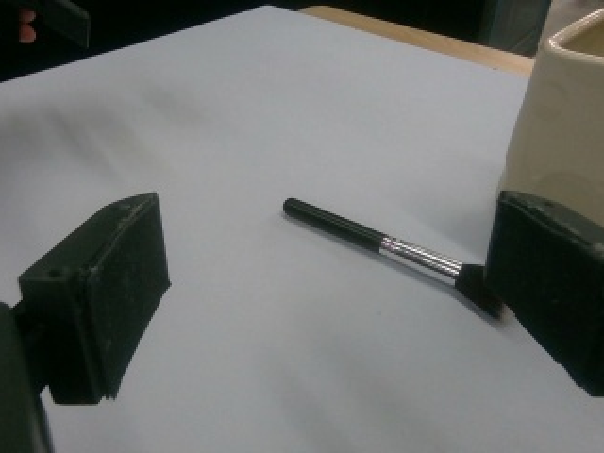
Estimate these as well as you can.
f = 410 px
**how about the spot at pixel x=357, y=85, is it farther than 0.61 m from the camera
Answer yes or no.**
No

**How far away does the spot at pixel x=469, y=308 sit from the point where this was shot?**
21.1 cm

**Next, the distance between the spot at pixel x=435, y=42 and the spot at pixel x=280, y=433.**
52.4 cm

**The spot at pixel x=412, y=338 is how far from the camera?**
20.1 cm

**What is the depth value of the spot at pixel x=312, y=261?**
24.5 cm

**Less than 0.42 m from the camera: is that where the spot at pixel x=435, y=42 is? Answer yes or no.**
No

